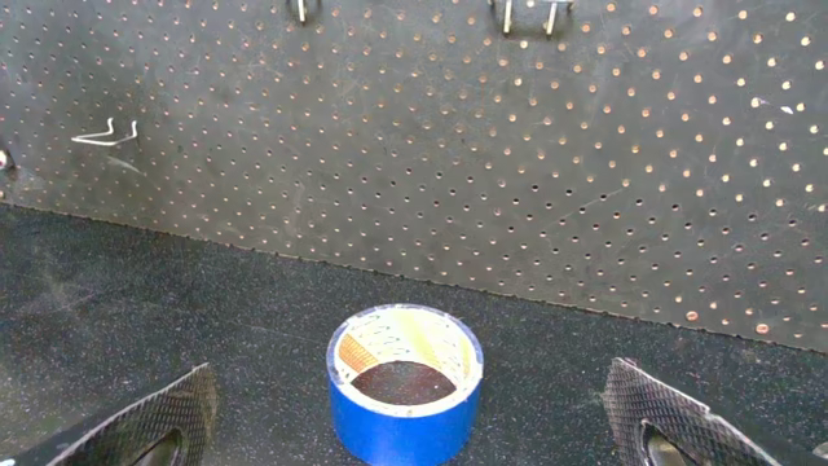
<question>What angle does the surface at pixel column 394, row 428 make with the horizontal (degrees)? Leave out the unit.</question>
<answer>90</answer>
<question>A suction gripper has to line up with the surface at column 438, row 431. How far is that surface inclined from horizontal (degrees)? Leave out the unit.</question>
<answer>90</answer>
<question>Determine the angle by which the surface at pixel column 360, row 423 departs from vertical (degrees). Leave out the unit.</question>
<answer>0</answer>
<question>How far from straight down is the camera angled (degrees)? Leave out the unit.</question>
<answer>60</answer>
